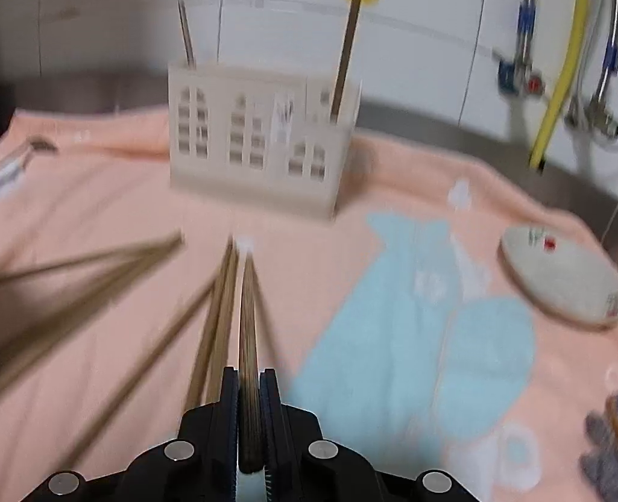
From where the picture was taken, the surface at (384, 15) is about 393 millimeters away.
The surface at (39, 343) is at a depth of 190 millimeters.
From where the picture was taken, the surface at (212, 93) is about 330 millimeters away.
